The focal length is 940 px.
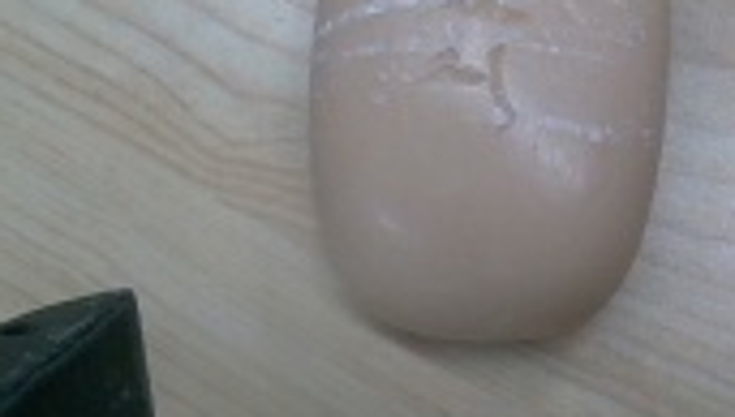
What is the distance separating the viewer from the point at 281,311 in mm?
172

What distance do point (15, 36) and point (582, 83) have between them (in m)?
0.109

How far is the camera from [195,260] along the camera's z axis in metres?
0.177

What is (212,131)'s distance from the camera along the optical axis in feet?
0.594

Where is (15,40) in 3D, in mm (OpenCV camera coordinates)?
(-63, -30, 192)

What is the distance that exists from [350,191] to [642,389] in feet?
0.198

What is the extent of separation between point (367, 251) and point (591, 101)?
0.042 m

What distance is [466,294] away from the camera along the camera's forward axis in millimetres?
146

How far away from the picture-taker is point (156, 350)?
17.6 centimetres

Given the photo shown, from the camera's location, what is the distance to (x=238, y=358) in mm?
173

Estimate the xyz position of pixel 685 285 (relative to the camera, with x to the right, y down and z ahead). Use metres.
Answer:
(0.056, 0.013, 0.157)

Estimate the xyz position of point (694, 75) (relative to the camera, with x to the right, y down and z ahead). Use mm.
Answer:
(59, -24, 163)

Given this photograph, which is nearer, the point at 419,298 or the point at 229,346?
the point at 419,298

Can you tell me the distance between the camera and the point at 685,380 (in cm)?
15.4

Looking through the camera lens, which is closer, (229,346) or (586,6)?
(586,6)

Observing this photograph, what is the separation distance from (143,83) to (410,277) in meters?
0.068

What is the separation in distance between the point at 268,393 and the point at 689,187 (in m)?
0.083

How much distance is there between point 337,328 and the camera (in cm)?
17.0

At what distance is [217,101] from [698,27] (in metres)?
0.089

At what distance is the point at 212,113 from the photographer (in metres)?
0.181
